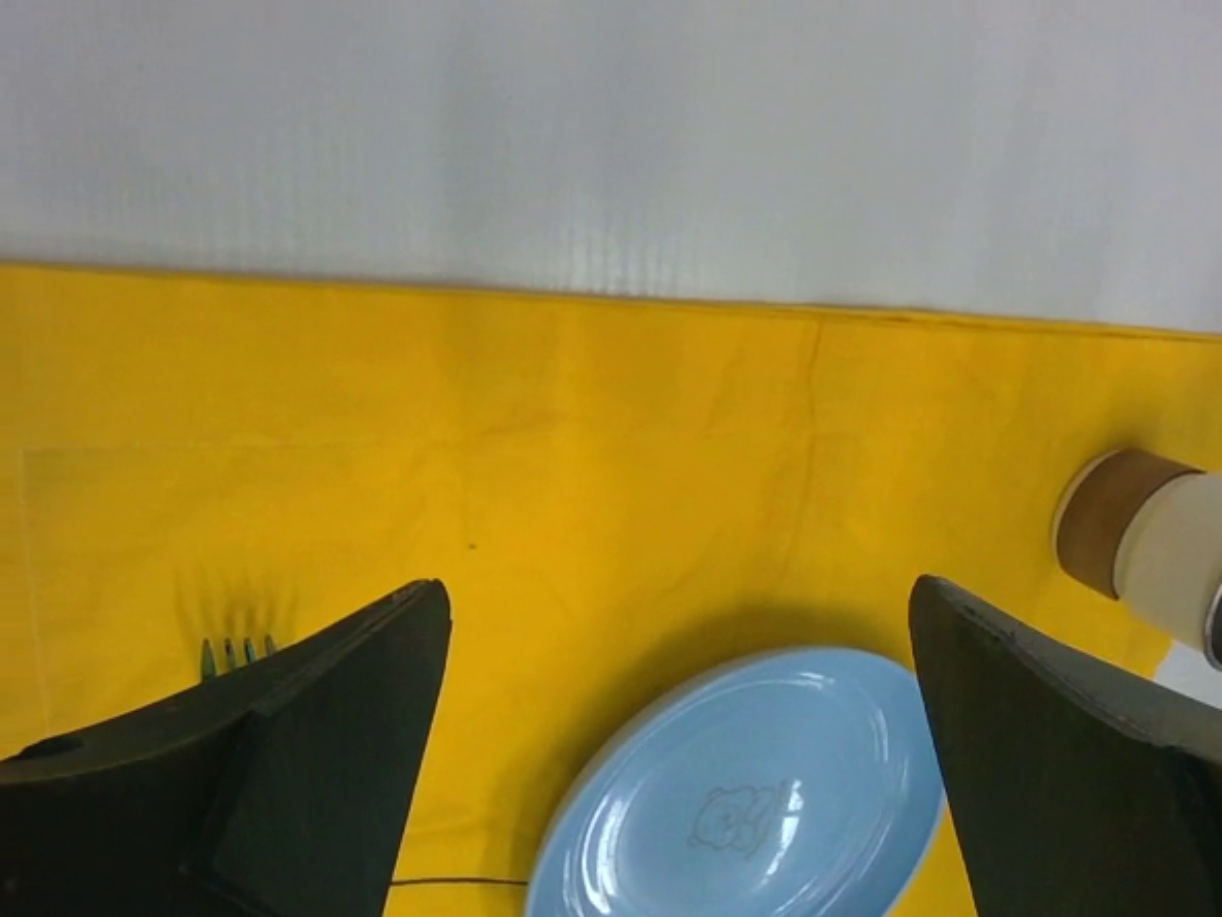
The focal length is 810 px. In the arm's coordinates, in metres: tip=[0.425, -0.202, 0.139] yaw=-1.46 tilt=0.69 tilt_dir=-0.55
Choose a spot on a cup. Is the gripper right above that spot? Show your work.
Cup: pixel (1212, 556)
Where the gripper would land: (510, 445)
Offset right in the picture ≈ 0.248 m
Offset up in the picture ≈ -0.058 m
Picture right, in the arm's axes = (cos(yaw), sin(yaw)) = (cos(-1.46), sin(-1.46)) = (0.111, -0.994)
Picture up, in the arm's axes = (-sin(yaw), cos(yaw)) = (0.994, 0.111)
Move = offset right × picture right + offset up × picture up = 0.248 × (0.111, -0.994) + (-0.058) × (0.994, 0.111) = (-0.030, -0.253) m
Target = tip + move = (0.425, -0.202) + (-0.030, -0.253) = (0.395, -0.455) m
Distance to move = √((-0.030)² + (-0.253)²) = 0.255 m
Lined up (within 0.02 m)? 0.255 ≥ 0.02, so no
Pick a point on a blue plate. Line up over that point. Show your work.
Blue plate: pixel (750, 825)
Where the gripper would land: (510, 445)
Offset right in the picture ≈ 0.095 m
Offset up in the picture ≈ -0.189 m
Picture right, in the arm's axes = (cos(yaw), sin(yaw)) = (cos(-1.46), sin(-1.46)) = (0.111, -0.994)
Picture up, in the arm's axes = (-sin(yaw), cos(yaw)) = (0.994, 0.111)
Move = offset right × picture right + offset up × picture up = 0.095 × (0.111, -0.994) + (-0.189) × (0.994, 0.111) = (-0.177, -0.115) m
Target = tip + move = (0.425, -0.202) + (-0.177, -0.115) = (0.248, -0.317) m
Distance to move = √((-0.177)² + (-0.115)²) = 0.211 m
Lined up to begin with (within 0.02 m)? 0.211 ≥ 0.02, so no
